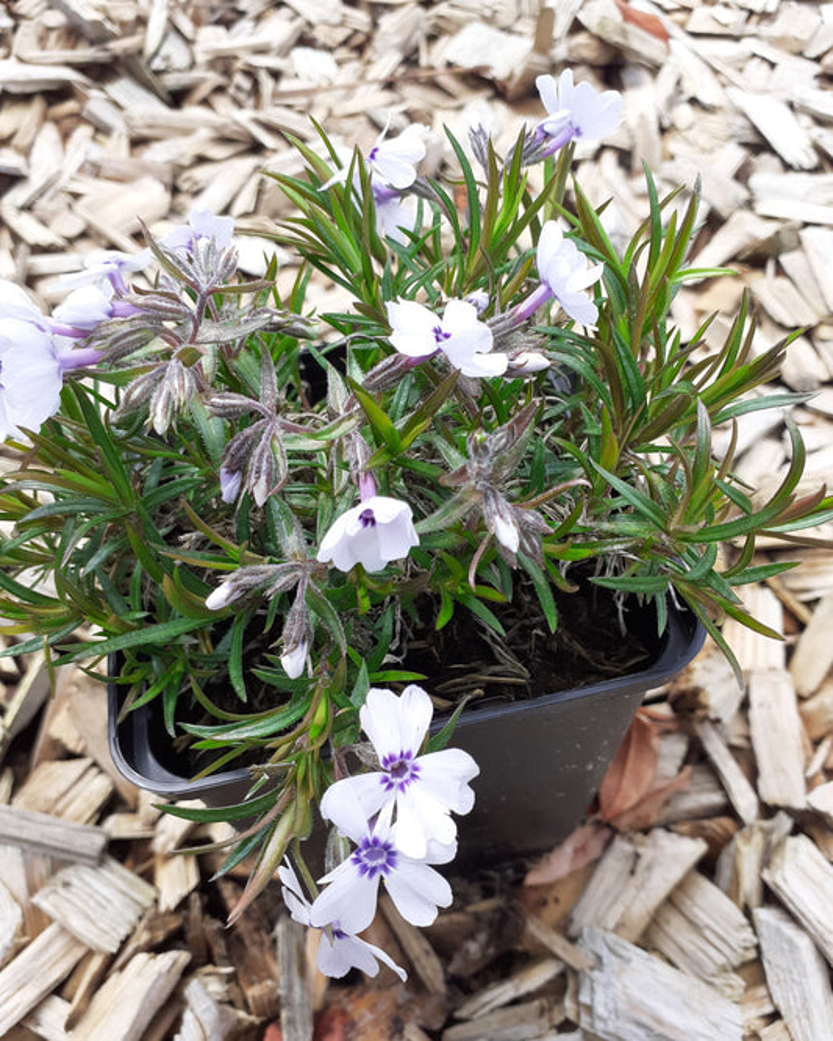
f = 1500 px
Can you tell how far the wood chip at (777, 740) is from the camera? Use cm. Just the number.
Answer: 30.6
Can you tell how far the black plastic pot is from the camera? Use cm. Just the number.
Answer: 24.6
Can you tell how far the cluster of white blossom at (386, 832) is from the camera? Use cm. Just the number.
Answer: 19.4
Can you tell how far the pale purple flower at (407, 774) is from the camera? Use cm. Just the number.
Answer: 19.6
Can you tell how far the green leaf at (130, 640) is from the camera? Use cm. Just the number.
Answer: 22.2
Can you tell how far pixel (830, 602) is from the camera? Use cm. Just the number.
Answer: 31.8
